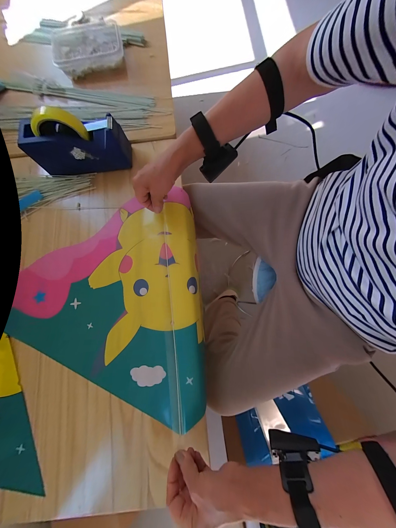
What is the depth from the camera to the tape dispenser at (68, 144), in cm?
40.4
